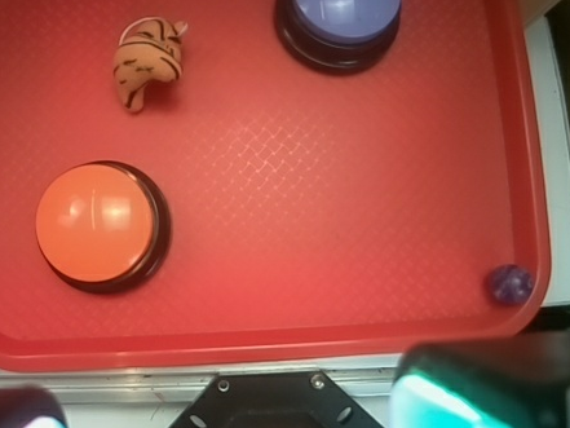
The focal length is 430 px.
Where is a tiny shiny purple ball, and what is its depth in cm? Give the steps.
Position in the image: (509, 283)
Opposite edges: (486, 285), (534, 285)
Apparent span = 534 - 486 = 48 px
Real span: about 3.0 cm
Distance = focal length * real span / apparent span = 430 * 3.0 / 48 = 26.9 cm
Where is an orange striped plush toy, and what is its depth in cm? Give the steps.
Position in the image: (146, 61)
Opposite edges: (141, 109), (154, 17)
Apparent span = sqrt((154 - 141)^2 + (109 - 17)^2) = 93 px
Real span: about 6.1 cm
Distance = focal length * real span / apparent span = 430 * 6.1 / 93 = 28.2 cm
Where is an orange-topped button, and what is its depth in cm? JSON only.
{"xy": [102, 225], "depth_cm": 26.2}
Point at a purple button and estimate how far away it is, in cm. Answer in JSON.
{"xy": [343, 3], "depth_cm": 27.7}
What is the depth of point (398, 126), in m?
0.306
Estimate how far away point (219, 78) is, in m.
0.305
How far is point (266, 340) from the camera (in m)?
0.286
